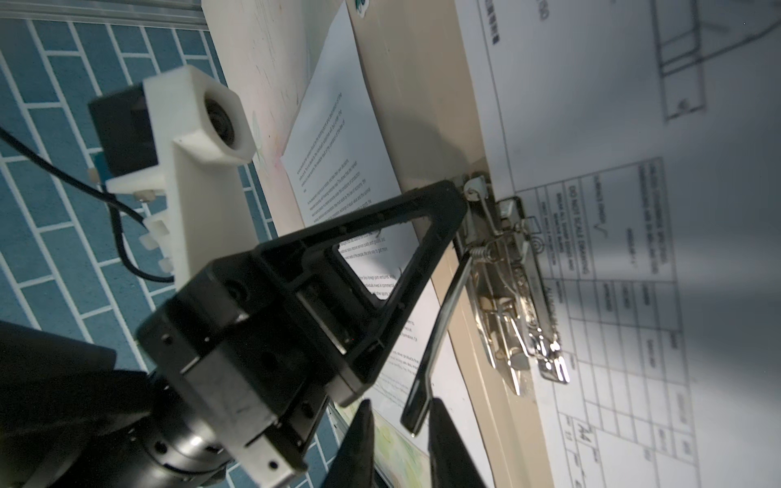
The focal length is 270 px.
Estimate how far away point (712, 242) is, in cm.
6.5
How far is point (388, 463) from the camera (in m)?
0.367
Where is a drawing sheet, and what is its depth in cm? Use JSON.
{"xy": [627, 97], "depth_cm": 7.0}
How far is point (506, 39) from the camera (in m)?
0.088
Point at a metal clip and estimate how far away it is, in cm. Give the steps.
Position in the image: (505, 290)
Edge pixels: (476, 177), (528, 369)
Apparent size = √((528 − 476)² + (369 − 177)²) = 199 px
Actual size ≈ 8.2 cm
Distance = focal length × actual size ÷ apparent size = 270 × 8.2 ÷ 199 = 11.1 cm
